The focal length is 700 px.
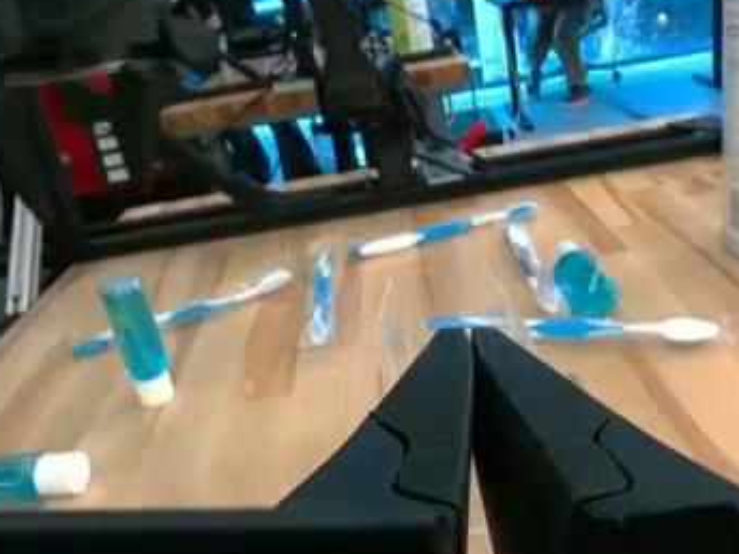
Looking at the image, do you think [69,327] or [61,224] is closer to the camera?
[69,327]

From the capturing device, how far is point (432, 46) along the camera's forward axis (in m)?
1.818

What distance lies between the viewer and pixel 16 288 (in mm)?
685

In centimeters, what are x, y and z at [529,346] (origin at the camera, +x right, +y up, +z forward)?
(10.4, -4.5, 45.2)

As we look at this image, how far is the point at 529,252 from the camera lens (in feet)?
1.842

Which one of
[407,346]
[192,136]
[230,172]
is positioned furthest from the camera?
[192,136]

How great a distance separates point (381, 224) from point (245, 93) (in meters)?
1.137

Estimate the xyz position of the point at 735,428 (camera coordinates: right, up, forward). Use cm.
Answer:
(18.5, -7.7, 34.4)

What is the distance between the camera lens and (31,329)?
63.0 centimetres

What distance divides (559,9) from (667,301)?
403.6 cm

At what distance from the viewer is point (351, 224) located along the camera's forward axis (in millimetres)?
731

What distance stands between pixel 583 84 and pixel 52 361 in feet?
13.884

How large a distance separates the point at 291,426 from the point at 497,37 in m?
4.257

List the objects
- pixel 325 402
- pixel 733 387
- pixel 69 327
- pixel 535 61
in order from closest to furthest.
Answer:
pixel 733 387, pixel 325 402, pixel 69 327, pixel 535 61

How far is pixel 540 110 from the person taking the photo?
424.9 centimetres

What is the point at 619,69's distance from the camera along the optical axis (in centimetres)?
440.6

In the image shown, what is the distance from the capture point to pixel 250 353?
516mm

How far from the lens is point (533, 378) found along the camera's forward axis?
8.6cm

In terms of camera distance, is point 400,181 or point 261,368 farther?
point 400,181

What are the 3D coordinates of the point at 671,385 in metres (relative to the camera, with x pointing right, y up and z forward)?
(0.171, -0.061, 0.387)

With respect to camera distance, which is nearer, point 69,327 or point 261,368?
point 261,368

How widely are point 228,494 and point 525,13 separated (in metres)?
4.270

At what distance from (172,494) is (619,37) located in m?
4.604
